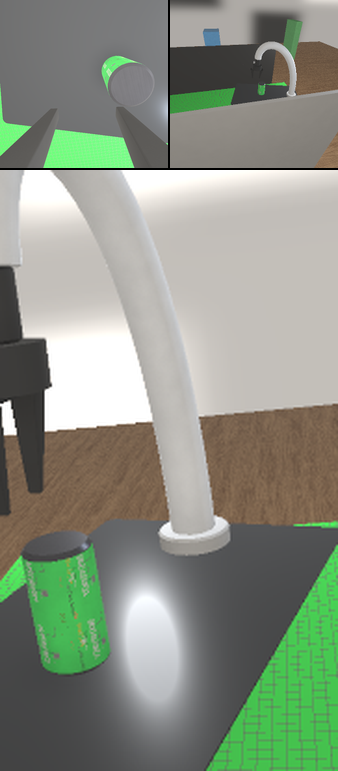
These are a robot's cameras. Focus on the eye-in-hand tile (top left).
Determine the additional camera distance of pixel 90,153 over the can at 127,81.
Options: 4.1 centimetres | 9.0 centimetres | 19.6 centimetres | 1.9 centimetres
19.6 centimetres
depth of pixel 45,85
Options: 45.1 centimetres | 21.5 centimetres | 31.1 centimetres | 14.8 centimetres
31.1 centimetres
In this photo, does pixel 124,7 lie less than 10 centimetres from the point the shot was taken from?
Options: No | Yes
No
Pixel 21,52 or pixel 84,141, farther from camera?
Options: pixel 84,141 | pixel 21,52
pixel 84,141
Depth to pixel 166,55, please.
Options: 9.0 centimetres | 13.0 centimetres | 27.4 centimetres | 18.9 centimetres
27.4 centimetres
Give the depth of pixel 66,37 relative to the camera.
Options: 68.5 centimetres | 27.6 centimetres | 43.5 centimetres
27.6 centimetres
